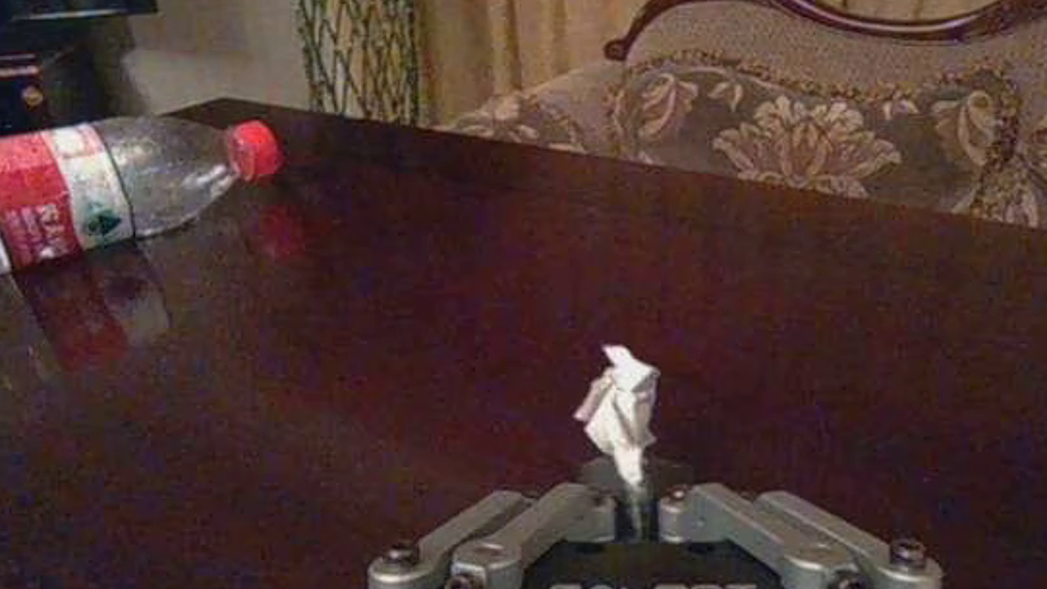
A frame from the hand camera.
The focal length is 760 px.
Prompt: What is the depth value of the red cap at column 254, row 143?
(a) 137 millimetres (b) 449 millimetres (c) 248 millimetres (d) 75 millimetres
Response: b

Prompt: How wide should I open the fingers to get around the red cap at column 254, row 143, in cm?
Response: 2.9 centimetres

